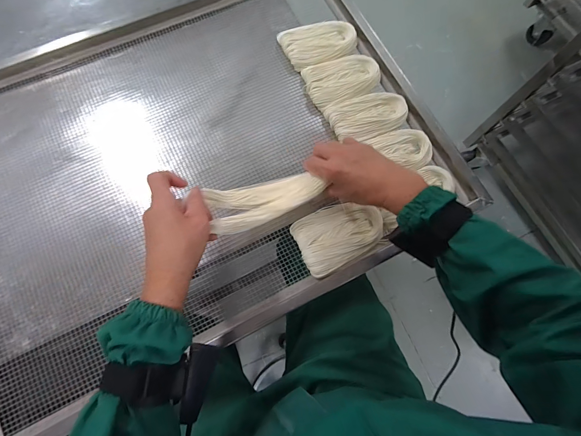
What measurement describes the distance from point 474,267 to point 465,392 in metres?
0.421

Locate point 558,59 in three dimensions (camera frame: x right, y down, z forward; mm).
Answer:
(657, -387, 758)

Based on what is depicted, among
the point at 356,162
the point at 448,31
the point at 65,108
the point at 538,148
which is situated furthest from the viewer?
the point at 448,31

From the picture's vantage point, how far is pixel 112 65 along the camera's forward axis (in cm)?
57.2

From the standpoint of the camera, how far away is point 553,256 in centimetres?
114.3

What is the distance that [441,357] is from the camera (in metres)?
1.022

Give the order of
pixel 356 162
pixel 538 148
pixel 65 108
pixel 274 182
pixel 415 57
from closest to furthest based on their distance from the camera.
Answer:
pixel 356 162
pixel 274 182
pixel 65 108
pixel 538 148
pixel 415 57

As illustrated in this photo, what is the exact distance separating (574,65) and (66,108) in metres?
1.097

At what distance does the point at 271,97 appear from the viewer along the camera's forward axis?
552mm

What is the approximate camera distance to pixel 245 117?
543mm

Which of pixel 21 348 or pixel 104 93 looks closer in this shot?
pixel 21 348

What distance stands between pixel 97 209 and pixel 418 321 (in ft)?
3.364

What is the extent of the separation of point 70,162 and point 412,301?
105.6 centimetres

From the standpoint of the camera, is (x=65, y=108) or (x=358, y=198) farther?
(x=65, y=108)

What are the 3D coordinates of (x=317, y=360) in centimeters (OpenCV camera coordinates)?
(3.9, 20.7, 45.0)

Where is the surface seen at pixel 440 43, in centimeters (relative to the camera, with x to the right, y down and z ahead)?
(71.2, -83.0, 147.0)

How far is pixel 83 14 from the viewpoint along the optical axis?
60.4cm

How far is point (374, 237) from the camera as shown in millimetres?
474

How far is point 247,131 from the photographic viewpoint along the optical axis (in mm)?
537

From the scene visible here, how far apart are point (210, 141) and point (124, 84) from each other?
0.667 feet

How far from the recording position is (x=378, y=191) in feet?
1.270

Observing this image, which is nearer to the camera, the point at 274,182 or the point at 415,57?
the point at 274,182

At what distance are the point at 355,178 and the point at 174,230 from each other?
0.746 feet
